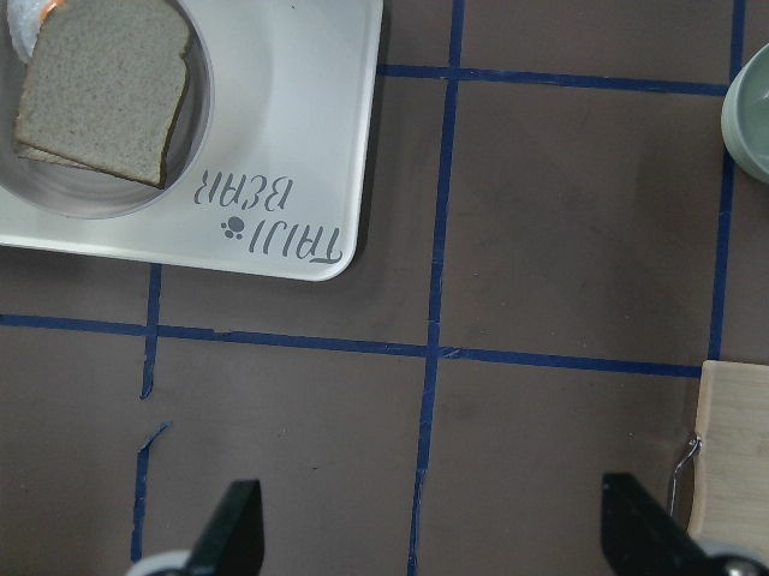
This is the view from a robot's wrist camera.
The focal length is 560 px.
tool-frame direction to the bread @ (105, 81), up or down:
up
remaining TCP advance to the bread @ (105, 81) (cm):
27.3
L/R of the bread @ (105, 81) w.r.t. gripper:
left
